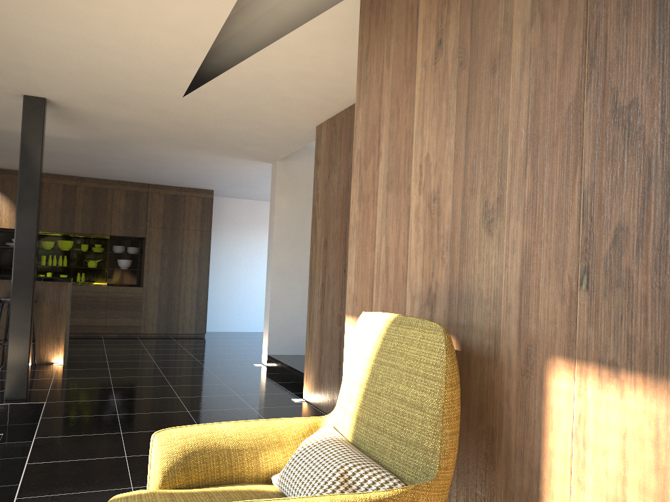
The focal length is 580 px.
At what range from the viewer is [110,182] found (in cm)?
997

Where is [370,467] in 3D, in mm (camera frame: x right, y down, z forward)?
(103, 612, 1700)

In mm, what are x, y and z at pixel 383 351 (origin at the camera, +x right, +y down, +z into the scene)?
(161, 307, 1914)

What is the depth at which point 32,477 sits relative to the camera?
10.8ft

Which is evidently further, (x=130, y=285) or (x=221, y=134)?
(x=130, y=285)

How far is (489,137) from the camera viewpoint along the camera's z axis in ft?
6.26

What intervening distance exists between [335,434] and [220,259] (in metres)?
9.91

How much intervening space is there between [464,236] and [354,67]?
246cm

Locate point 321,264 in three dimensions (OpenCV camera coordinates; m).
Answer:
(-0.13, 0.05, 5.42)

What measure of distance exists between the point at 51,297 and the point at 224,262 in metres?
4.78

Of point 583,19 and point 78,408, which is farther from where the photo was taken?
point 78,408

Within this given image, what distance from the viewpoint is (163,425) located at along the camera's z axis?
176 inches

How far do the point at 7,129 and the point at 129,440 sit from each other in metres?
4.32

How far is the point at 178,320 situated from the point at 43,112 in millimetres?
5746

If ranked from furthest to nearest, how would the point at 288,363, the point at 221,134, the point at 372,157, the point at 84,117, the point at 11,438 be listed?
the point at 288,363 > the point at 221,134 > the point at 84,117 > the point at 11,438 > the point at 372,157

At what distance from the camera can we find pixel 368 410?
188 centimetres

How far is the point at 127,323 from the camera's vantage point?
1006cm

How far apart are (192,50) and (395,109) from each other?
6.54 feet

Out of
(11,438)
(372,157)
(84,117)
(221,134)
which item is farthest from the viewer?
(221,134)

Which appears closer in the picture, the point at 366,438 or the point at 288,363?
the point at 366,438

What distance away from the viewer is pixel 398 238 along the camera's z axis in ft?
7.98

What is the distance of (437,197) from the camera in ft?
7.14

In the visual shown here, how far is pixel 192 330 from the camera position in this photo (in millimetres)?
10492
